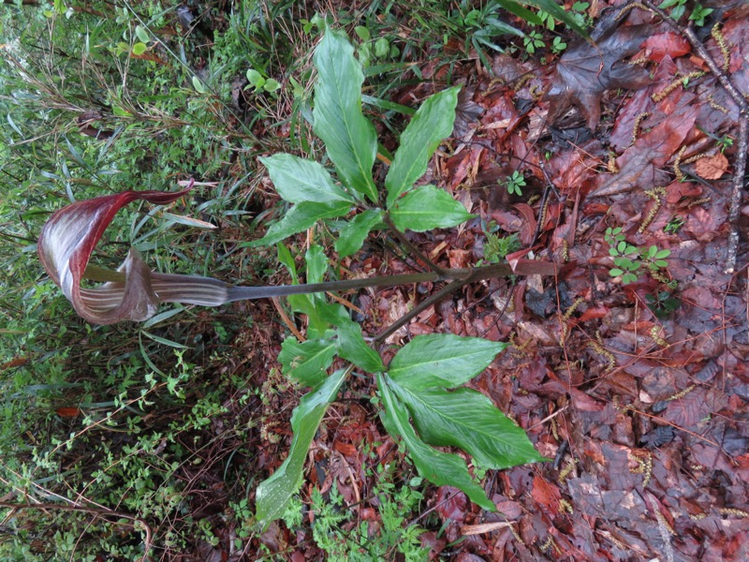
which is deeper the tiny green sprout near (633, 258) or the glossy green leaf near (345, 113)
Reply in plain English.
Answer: Of the two, the tiny green sprout near (633, 258) and the glossy green leaf near (345, 113), the farther is the tiny green sprout.
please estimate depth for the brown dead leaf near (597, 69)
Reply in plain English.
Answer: In this image, the depth of the brown dead leaf near (597, 69) is roughly 49.2 centimetres.
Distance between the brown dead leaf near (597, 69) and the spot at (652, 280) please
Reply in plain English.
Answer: Between the brown dead leaf near (597, 69) and the spot at (652, 280), the distance is 18.8 centimetres.
